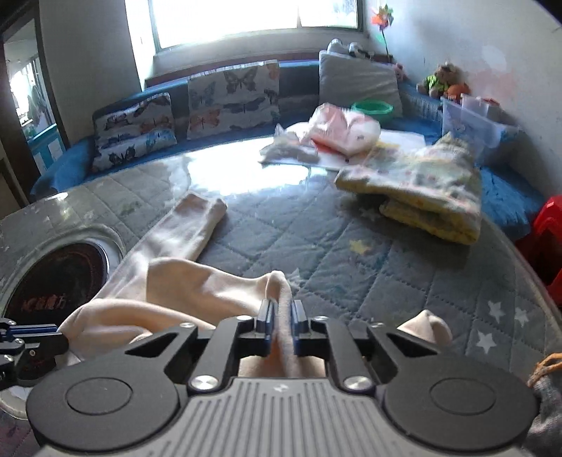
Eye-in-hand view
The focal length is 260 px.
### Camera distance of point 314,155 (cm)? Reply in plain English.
In this image, the depth of point 314,155 is roughly 40.7 centimetres.

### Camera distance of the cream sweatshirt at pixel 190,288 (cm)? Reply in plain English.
In this image, the depth of the cream sweatshirt at pixel 190,288 is roughly 21.2 centimetres.

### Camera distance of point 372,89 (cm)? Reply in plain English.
In this image, the depth of point 372,89 is roughly 150.8 centimetres.

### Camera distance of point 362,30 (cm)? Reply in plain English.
In this image, the depth of point 362,30 is roughly 196.0 centimetres.

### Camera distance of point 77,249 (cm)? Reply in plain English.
In this image, the depth of point 77,249 is roughly 30.4 centimetres.

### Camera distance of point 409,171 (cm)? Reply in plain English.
In this image, the depth of point 409,171 is roughly 31.6 centimetres.

